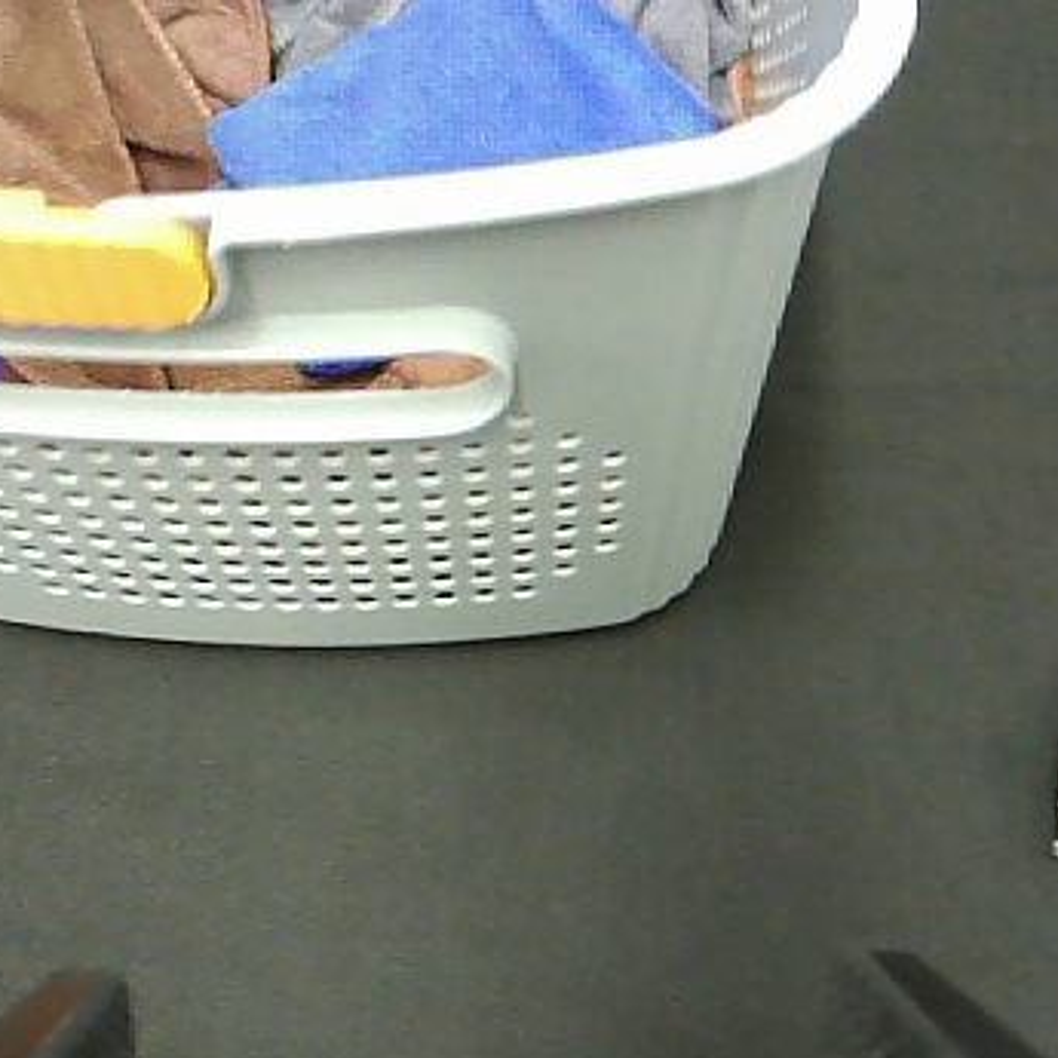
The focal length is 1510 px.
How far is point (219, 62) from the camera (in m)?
0.447
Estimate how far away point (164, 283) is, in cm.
25.1
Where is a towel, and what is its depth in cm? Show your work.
Position in the image: (458, 84)
Endpoints: (230, 108), (657, 60)
Apparent span = sqrt((657 - 230)**2 + (108 - 60)**2) = 430 px
True span ~ 11.9 cm
Depth = focal length * true span / apparent span = 1510 * 11.9 / 430 = 41.8 cm
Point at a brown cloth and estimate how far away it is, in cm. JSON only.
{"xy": [72, 99], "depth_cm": 42.7}
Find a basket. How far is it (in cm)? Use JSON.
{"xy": [541, 498], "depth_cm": 34.1}
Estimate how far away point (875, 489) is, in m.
0.435
